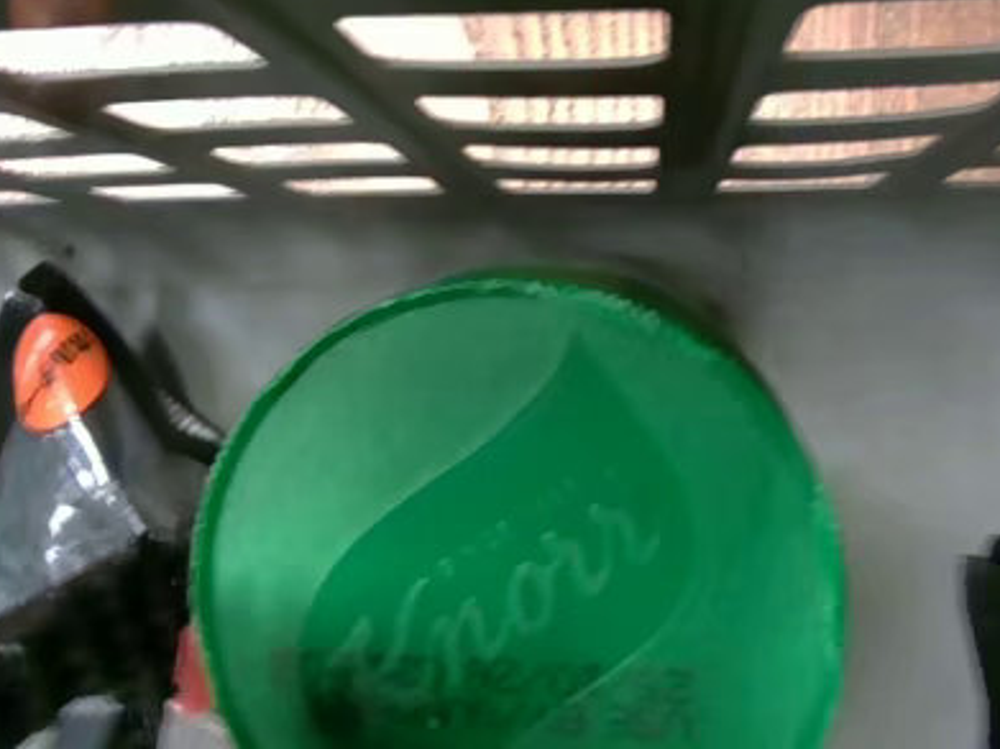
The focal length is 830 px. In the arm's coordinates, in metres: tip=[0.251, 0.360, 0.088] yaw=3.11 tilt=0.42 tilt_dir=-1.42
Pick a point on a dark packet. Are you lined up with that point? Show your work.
Dark packet: pixel (42, 469)
Going straight down, the gripper lands at: (571, 584)
Error right in the picture ≈ -0.102 m
Error up in the picture ≈ -0.002 m
Picture right, in the arm's axes = (cos(yaw), sin(yaw)) = (cos(3.11), sin(3.11)) = (-1.000, 0.032)
Picture up, in the arm's axes = (-sin(yaw), cos(yaw)) = (-0.032, -1.000)
Move = error right * picture right + error up * picture up = -0.102 * (-1.000, 0.032) + (-0.002) * (-0.032, -1.000) = (0.102, -0.001) m
Target = tip + move = (0.251, 0.360) + (0.102, -0.001) = (0.353, 0.359) m
Distance to move = sqrt(0.102^2 + (-0.001)^2) = 0.102 m
Lined up (within 0.02 m)? 0.102 >= 0.02, so no
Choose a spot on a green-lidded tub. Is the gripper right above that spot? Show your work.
Green-lidded tub: pixel (525, 520)
Going straight down, the gripper lands at: (571, 584)
Error right in the picture ≈ -0.004 m
Error up in the picture ≈ 0.010 m
Picture right, in the arm's axes = (cos(yaw), sin(yaw)) = (cos(3.11), sin(3.11)) = (-1.000, 0.032)
Picture up, in the arm's axes = (-sin(yaw), cos(yaw)) = (-0.032, -1.000)
Move = error right * picture right + error up * picture up = -0.004 * (-1.000, 0.032) + 0.010 * (-0.032, -1.000) = (0.004, -0.010) m
Target = tip + move = (0.251, 0.360) + (0.004, -0.010) = (0.255, 0.350) m
Distance to move = sqrt(0.004^2 + (-0.010)^2) = 0.011 m
Lined up (within 0.02 m)? 0.011 < 0.02, so yes
